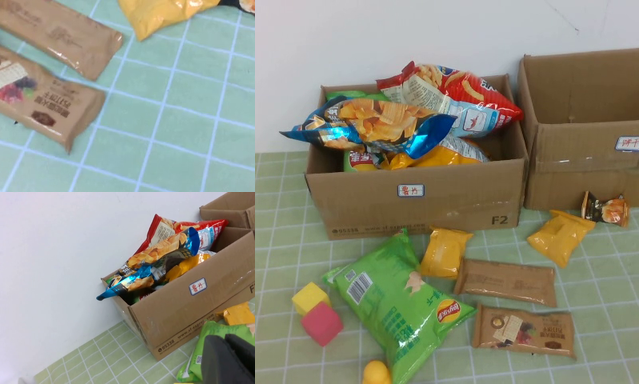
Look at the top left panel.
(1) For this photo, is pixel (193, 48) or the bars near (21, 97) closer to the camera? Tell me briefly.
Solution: The bars near (21, 97) is nearer.
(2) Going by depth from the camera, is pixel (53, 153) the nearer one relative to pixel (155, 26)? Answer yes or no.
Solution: Yes
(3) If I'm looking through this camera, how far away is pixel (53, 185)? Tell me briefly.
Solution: Around 0.355 meters.
